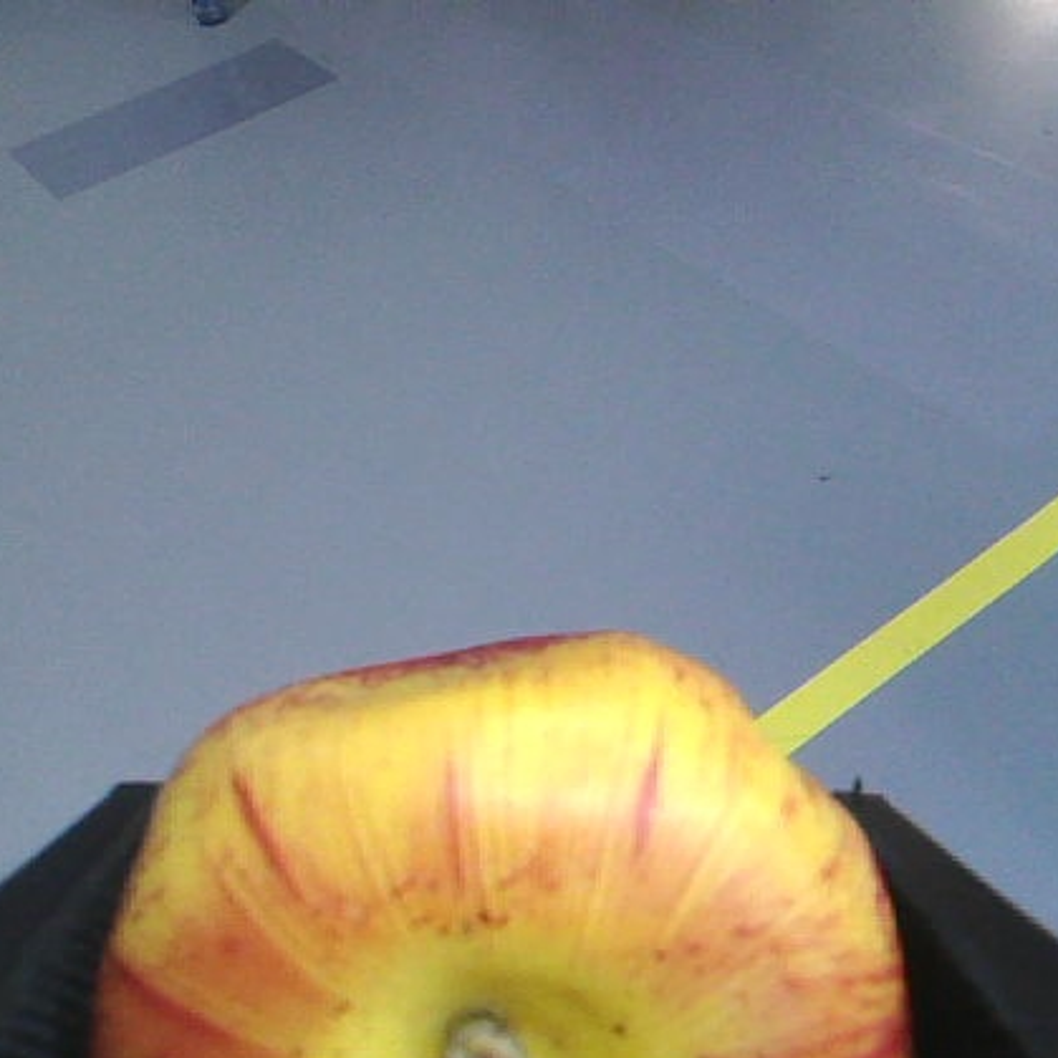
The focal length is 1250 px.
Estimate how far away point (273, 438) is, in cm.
176.7
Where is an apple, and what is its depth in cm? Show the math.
Location: (493, 927)
Edge pixels: (117, 922), (892, 922)
Span in the image = 892 − 117 = 775 px
Real span ≈ 5.8 cm
Distance from the camera = focal length × real span ÷ span in the image = 1250 × 5.8 ÷ 775 = 9.4 cm
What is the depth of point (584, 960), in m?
0.090
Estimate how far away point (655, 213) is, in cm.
206.3
